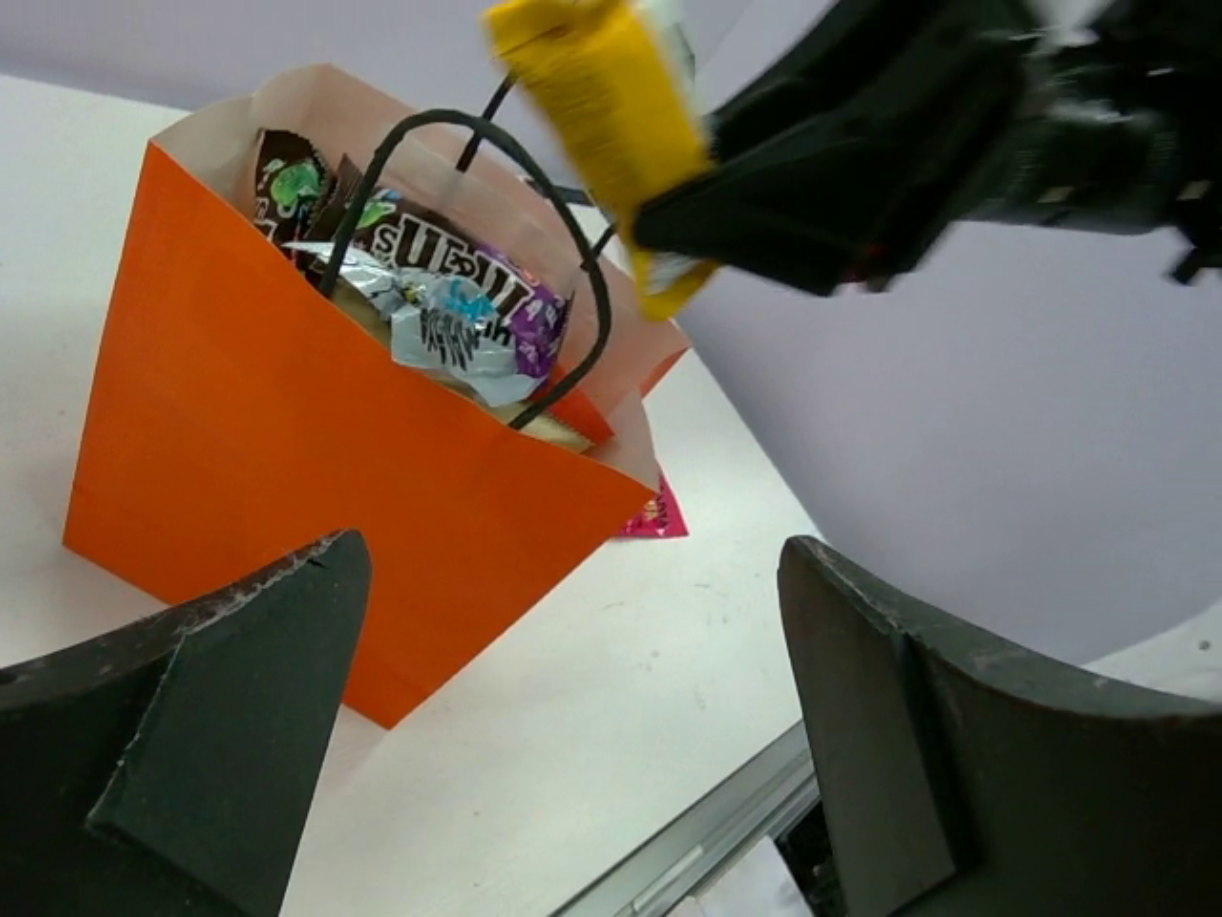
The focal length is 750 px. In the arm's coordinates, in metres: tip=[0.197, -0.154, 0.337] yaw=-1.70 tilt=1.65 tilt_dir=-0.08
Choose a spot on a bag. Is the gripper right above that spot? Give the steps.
Bag: pixel (252, 425)
Going straight down, the gripper lands at: (188, 910)
Error right in the image ~ -0.063 m (measured parallel to the ground, though from here the point appears right of the landing spot)
Error up in the image ~ 0.124 m
Image right, in the arm's axes = (cos(yaw), sin(yaw)) = (cos(-1.70), sin(-1.70)) = (-0.129, -0.992)
Image up, in the arm's axes = (-sin(yaw), cos(yaw)) = (0.992, -0.129)
Move = error right * image right + error up * image up = -0.063 * (-0.129, -0.992) + 0.124 * (0.992, -0.129) = (0.131, 0.046) m
Goal = tip + move = (0.197, -0.154) + (0.131, 0.046) = (0.328, -0.108) m
Length of the move = sqrt(0.131**2 + 0.046**2) = 0.139 m
Lined up (within 0.02 m)? 0.139 >= 0.02, so no
